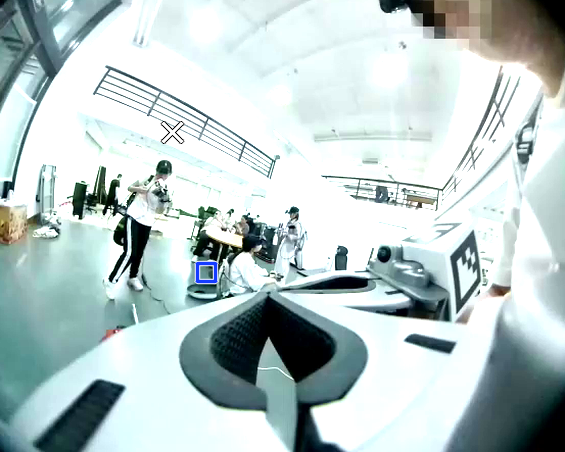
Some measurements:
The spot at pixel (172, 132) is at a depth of 3.06 m.
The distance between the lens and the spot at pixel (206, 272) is 2.67 m.
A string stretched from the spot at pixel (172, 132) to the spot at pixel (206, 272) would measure 3.70 m.
